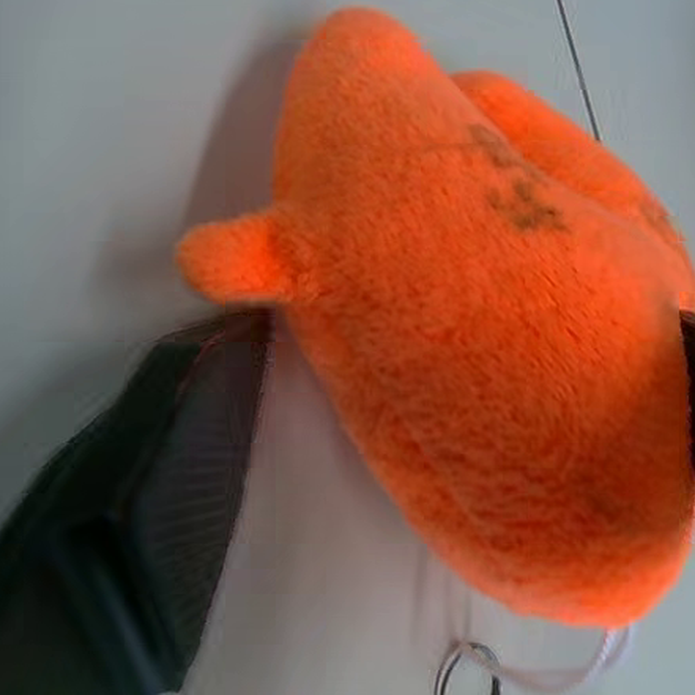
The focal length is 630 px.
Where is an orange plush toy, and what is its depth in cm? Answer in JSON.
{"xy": [481, 281], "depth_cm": 8.3}
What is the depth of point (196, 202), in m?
0.106
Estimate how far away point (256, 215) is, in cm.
9.0
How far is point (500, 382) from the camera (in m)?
0.080
